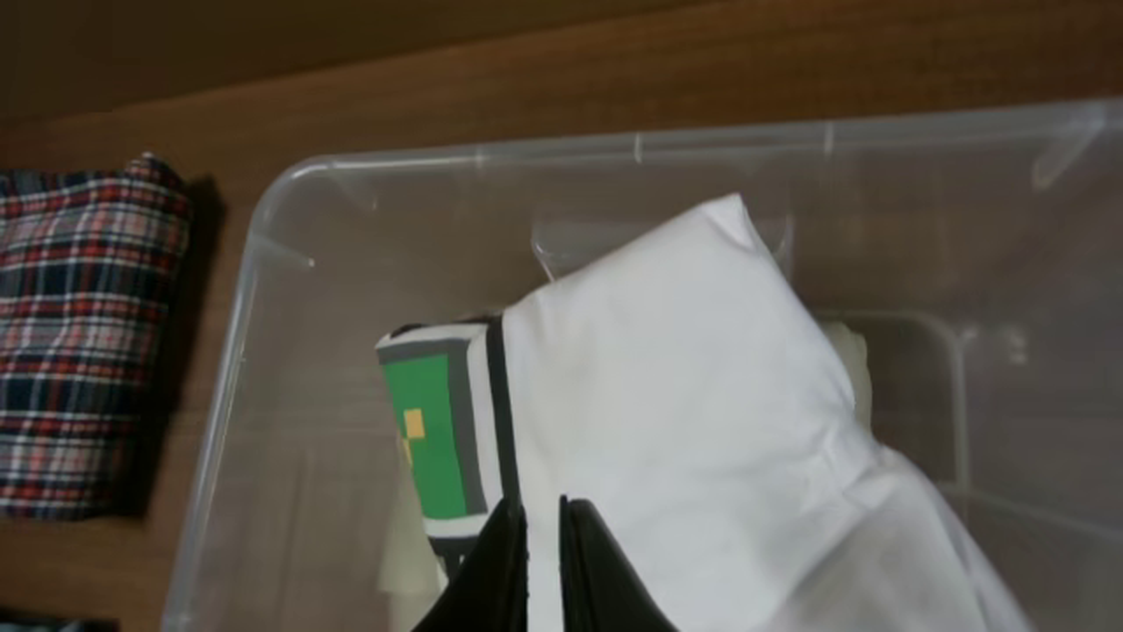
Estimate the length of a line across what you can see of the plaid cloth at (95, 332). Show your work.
Real size ≈ 21.3 cm
Endpoints: (95, 171), (95, 513)
Size in the image = 513 - 171 = 342 px
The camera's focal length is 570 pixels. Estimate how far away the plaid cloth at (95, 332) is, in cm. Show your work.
Distance from the camera = focal length · real size / size in the image = 570 · 21.3 / 342 = 35.5 cm
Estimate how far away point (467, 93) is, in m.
0.363
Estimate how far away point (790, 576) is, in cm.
15.3
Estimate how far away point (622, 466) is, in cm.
17.2
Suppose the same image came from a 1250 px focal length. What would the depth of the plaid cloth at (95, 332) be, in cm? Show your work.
Distance from the camera = focal length · real size / size in the image = 1250 · 21.3 / 342 = 77.9 cm
